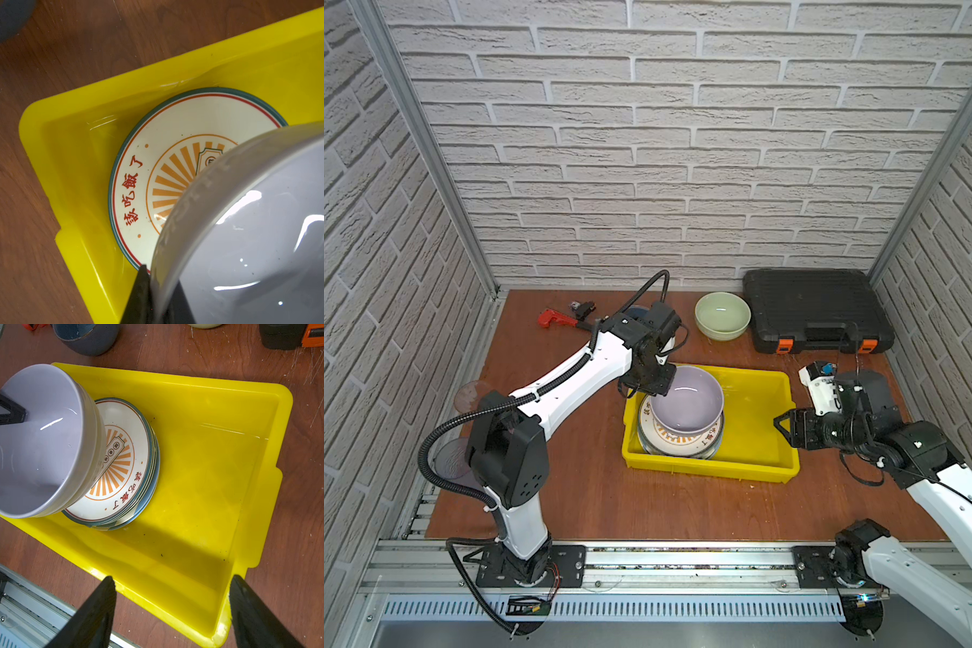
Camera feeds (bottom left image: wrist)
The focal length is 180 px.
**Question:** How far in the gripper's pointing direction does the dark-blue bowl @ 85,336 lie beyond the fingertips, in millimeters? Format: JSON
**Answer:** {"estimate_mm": 357}

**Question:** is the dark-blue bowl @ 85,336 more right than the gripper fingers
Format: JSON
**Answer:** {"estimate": false}

